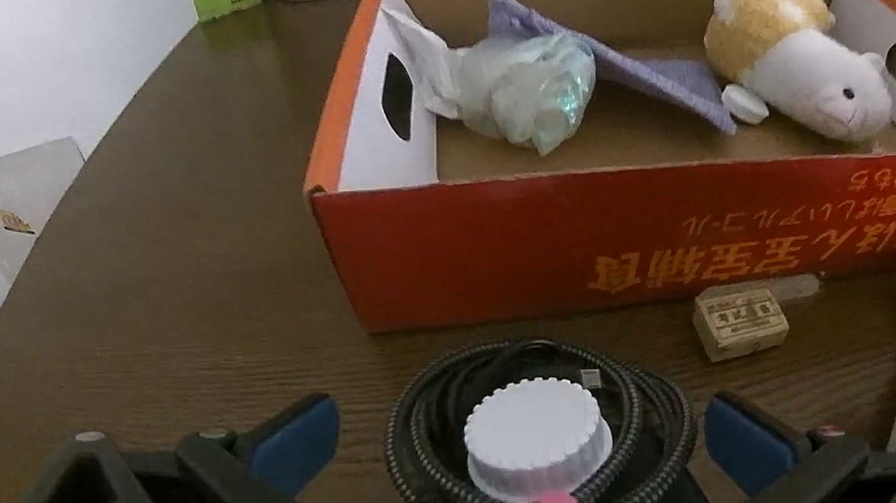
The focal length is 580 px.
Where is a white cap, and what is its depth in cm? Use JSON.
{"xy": [537, 434], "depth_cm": 14.7}
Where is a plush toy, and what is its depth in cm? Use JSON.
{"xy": [796, 63], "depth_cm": 27.7}
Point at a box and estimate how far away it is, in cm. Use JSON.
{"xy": [604, 249], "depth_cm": 19.3}
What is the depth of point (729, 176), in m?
0.17
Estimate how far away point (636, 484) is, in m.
0.14
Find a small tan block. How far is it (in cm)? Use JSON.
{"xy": [741, 319], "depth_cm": 20.1}
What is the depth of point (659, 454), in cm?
14.9
